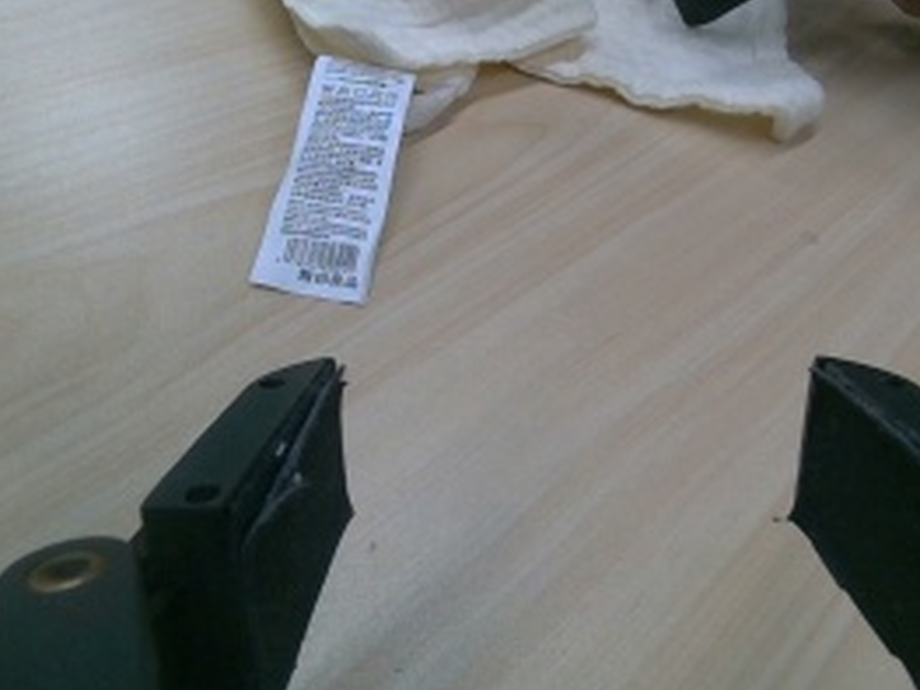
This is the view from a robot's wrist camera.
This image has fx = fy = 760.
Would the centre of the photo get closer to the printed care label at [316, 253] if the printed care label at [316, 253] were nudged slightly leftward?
no
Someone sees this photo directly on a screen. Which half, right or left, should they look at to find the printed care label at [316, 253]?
left
